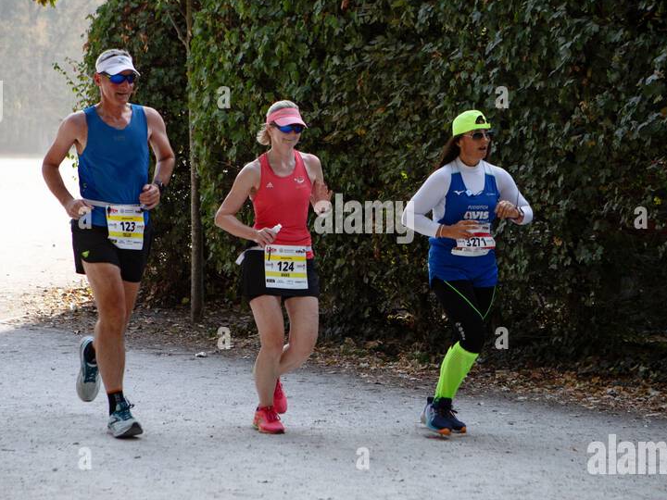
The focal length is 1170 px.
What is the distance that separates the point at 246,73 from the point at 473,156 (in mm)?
4037

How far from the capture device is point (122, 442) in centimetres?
692

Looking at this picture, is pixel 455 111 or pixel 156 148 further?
pixel 455 111

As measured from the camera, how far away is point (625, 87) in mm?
8133

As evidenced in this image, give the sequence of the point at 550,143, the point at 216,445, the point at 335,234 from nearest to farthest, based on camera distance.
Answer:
the point at 216,445 → the point at 550,143 → the point at 335,234

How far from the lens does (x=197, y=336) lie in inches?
444

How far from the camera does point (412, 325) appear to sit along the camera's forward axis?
403 inches

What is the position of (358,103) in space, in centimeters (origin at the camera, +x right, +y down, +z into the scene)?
(21, -123, 985)

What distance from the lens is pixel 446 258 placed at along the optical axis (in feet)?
23.8

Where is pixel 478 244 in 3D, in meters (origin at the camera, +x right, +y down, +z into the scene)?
(0.89, -0.03, 7.21)

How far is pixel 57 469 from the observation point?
6.22 m

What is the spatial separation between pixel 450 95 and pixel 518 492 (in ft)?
13.2

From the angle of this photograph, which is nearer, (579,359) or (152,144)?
(152,144)

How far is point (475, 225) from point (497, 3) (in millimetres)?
2361

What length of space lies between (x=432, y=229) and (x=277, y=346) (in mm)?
1186

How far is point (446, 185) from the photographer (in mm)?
7235

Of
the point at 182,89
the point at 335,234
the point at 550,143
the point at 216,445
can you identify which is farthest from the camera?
the point at 182,89

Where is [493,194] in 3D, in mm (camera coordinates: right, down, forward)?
(1002, -345, 7320)

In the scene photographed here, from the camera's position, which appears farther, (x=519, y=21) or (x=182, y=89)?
(x=182, y=89)

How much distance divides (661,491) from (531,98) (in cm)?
358

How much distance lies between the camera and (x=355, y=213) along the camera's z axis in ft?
32.9

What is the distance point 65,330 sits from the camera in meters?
11.4

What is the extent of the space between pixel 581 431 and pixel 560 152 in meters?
2.17
